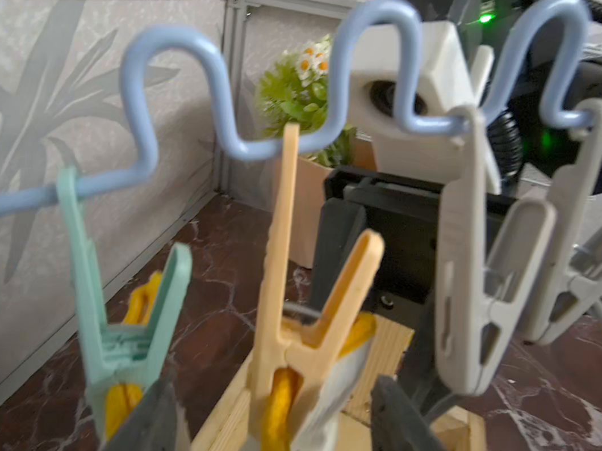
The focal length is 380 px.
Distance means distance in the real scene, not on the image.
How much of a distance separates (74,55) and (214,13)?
0.313m

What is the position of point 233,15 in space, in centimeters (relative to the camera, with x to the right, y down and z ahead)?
(-12.3, -35.5, 64.7)

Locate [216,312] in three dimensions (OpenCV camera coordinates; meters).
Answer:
(-0.116, 0.108, 0.526)

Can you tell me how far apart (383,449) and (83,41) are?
447 millimetres

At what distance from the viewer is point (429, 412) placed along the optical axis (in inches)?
5.79

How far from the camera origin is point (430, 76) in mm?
107

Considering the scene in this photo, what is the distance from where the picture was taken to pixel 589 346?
2.068 ft

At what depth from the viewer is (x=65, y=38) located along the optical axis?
1.167 feet

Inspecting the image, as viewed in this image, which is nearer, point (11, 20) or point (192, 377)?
point (11, 20)

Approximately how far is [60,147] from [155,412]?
40.7cm

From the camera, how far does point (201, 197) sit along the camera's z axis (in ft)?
2.433

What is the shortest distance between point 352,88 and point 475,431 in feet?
1.302

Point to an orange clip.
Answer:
(286,332)

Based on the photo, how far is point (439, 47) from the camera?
0.106 metres

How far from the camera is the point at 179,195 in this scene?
0.689 m

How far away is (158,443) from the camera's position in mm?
85

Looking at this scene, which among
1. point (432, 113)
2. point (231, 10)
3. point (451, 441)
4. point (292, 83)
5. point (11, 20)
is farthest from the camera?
point (231, 10)

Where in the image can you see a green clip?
(130, 332)
